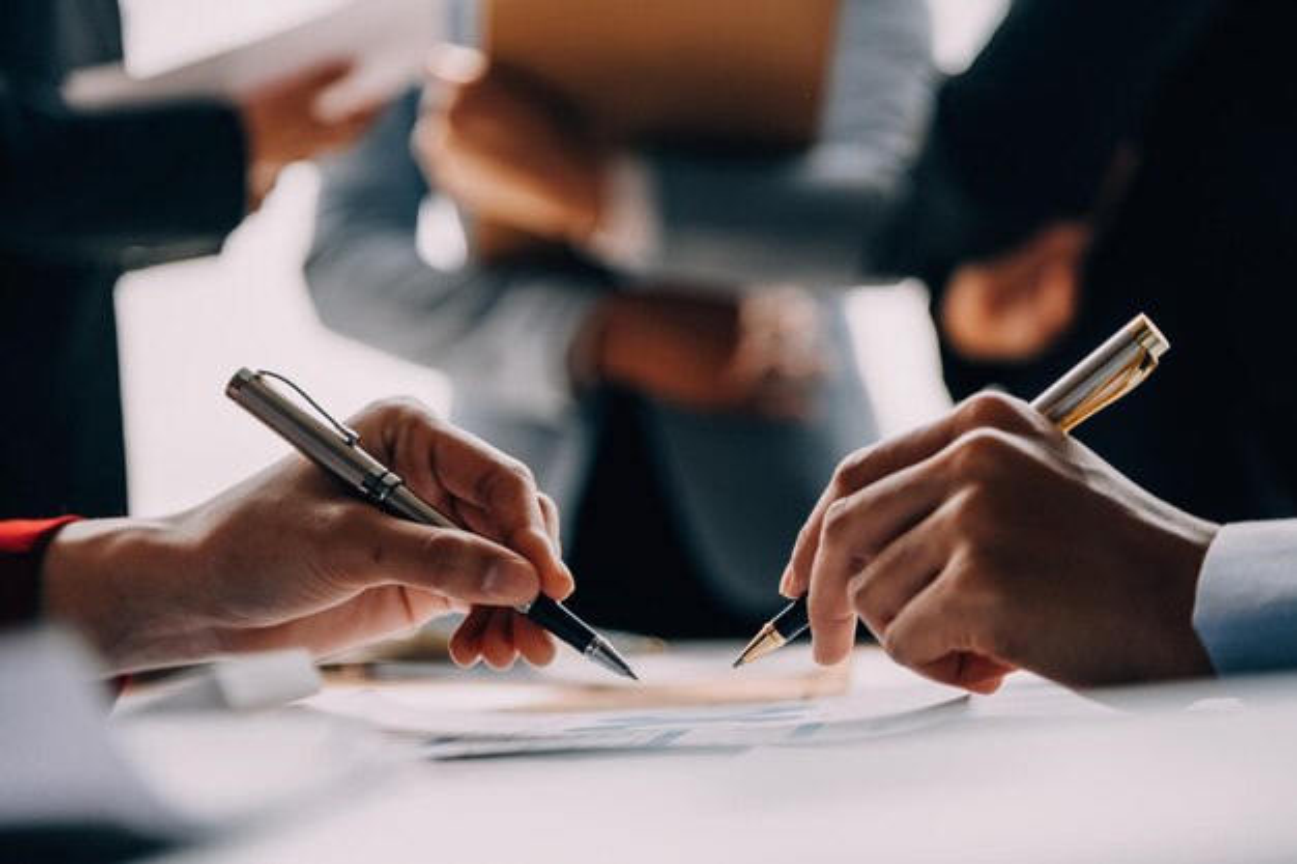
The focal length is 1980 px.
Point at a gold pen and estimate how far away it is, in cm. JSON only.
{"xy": [1057, 407], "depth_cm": 56.2}
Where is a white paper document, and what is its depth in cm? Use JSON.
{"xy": [637, 720], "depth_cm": 57.5}
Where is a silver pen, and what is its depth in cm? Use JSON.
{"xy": [392, 494], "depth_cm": 56.2}
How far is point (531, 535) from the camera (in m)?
0.573
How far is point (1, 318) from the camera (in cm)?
61.5
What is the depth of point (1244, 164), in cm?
79.6
